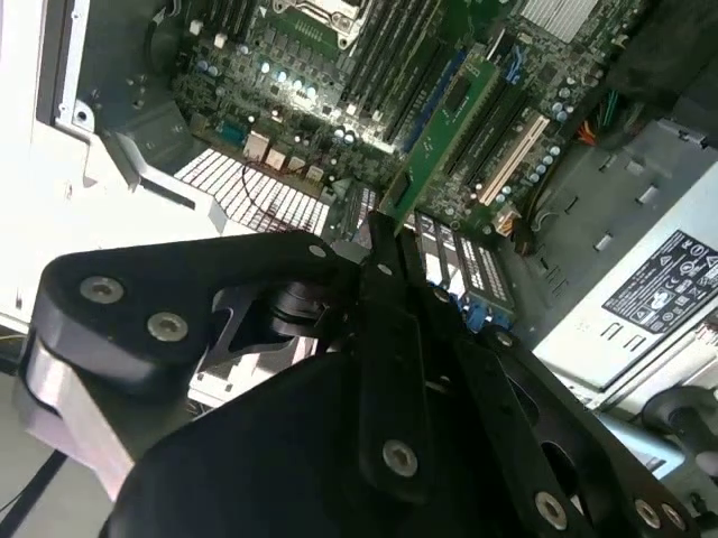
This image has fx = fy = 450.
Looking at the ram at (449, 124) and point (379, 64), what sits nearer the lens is the ram at (449, 124).
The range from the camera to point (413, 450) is 6.8 cm.
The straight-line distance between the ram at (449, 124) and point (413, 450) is 13.1 cm.
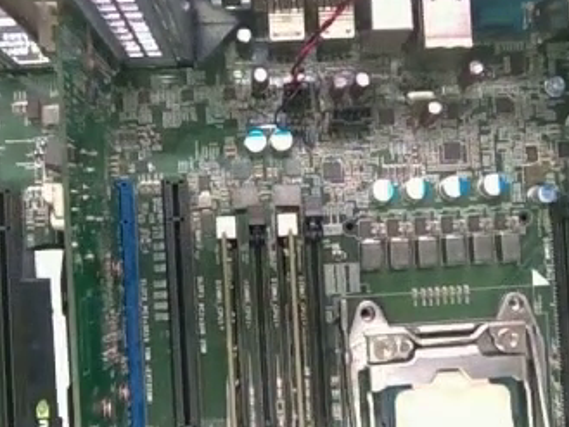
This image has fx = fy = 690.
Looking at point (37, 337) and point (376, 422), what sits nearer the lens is point (37, 337).
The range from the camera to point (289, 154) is 25.6 cm.
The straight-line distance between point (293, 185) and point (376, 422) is 9.1 cm.
